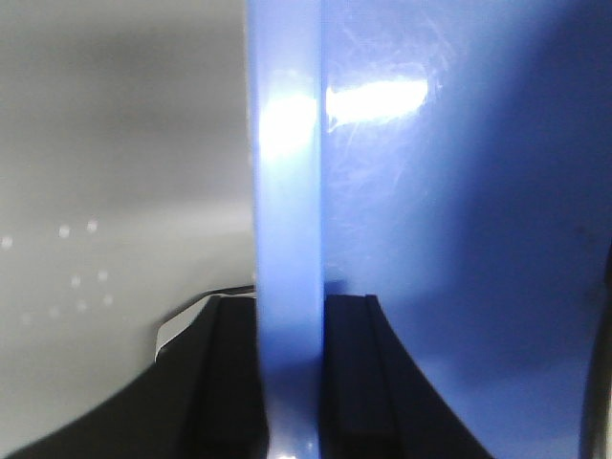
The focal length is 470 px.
What's the camera's distance to pixel (154,59)?
1) 925 mm
2) 2751 mm
3) 1595 mm
4) 4745 mm
Answer:
1
How much distance separates the camera from pixel (140,262)?
1) 1892 mm
2) 1010 mm
3) 6644 mm
4) 3546 mm
Answer:
2
How far does the camera sit from pixel (122,93)?
1) 497 mm
2) 937 mm
Answer:
2
Which object has the greater depth, pixel (288,273) or pixel (405,57)?
1) pixel (405,57)
2) pixel (288,273)
Answer:
1
Is pixel (89,29) farther from the camera than pixel (269,256), or is it the other way around?
1) pixel (89,29)
2) pixel (269,256)
Answer:
1
